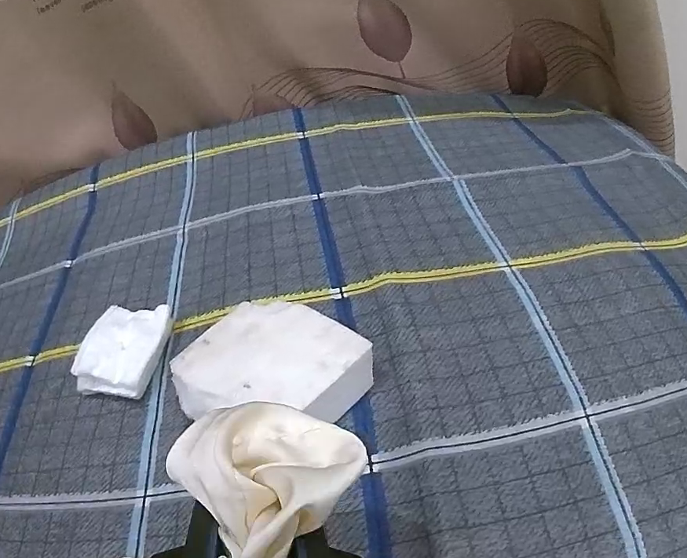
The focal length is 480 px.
the point at [657, 333] depth: 8.9 inches
the point at [31, 315] depth from viewpoint: 12.3 inches
larger camera distance the point at [531, 173] or the point at [348, 313]: the point at [531, 173]
the point at [19, 23] depth from viewpoint: 13.6 inches
3D dist the point at [475, 259] to the point at [19, 23]: 17.8 inches
the point at [223, 510] camera depth: 3.8 inches
